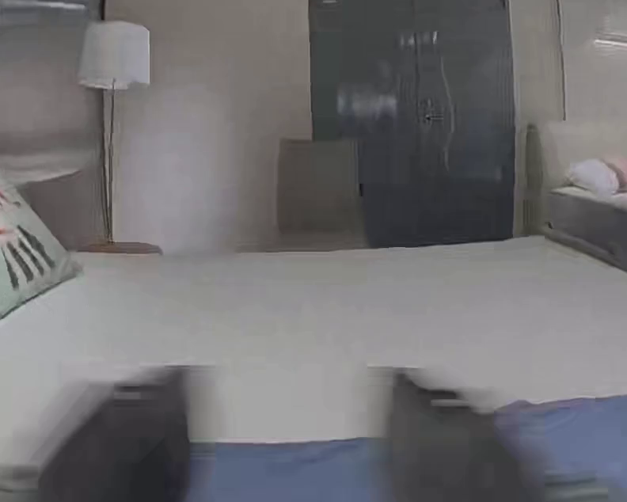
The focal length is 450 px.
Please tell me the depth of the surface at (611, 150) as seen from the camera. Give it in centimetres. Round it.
273 cm.

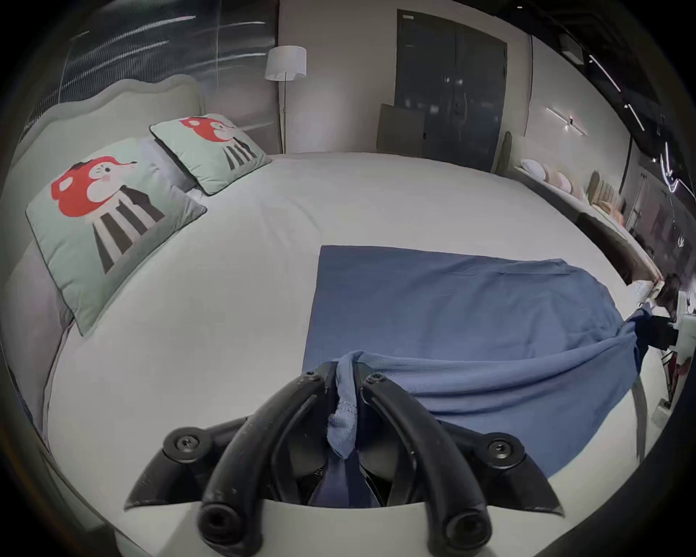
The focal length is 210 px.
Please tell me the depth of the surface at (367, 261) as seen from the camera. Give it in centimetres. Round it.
28 cm.

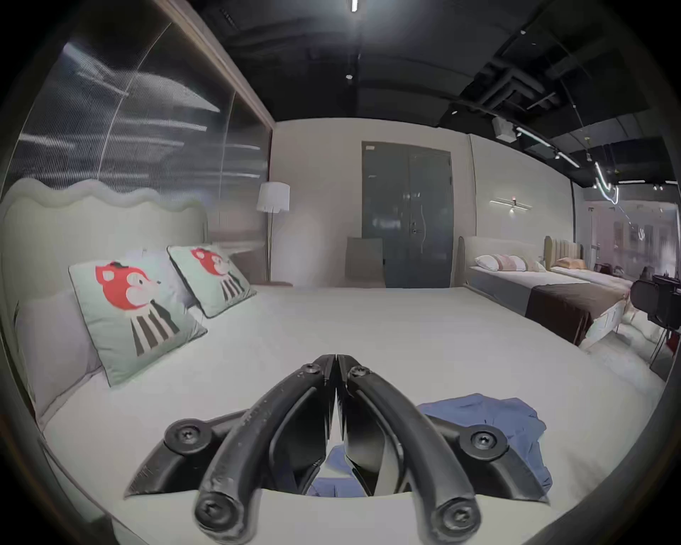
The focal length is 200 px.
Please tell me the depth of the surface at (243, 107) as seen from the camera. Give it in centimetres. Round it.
164 cm.

